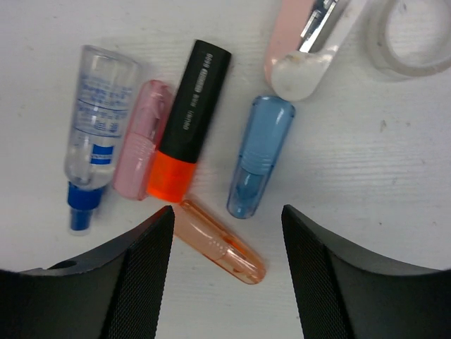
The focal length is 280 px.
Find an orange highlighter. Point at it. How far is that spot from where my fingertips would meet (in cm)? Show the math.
Where the fingertips would meet: pixel (228, 207), depth ≈ 14.9 cm
Orange highlighter: pixel (202, 80), depth ≈ 16.5 cm
Ahead = object depth − fingertip depth = 16.5 − 14.9 = 1.6 cm
Right of the fingertips ≈ -1.6 cm
Down from the fingertips ≈ -7.3 cm
Distance = √(ahead² + right² + down²) = √(1.6² + (-1.6)² + (-7.3)²) = 7.6 cm
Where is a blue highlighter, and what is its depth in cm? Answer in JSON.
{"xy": [271, 116], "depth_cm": 16.4}
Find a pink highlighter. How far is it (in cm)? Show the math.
Position in the image: (153, 102)
Edges: (126, 197), (160, 80)
Size in pixels = √((160 − 126)² + (197 − 80)²) = 122 px
Physical size ≈ 8.3 cm
Distance from the camera = focal length × physical size / size in pixels = 280 × 8.3 / 122 = 19.0 cm
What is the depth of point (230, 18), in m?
0.17
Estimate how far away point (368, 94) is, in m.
0.17
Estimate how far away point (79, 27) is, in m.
0.18
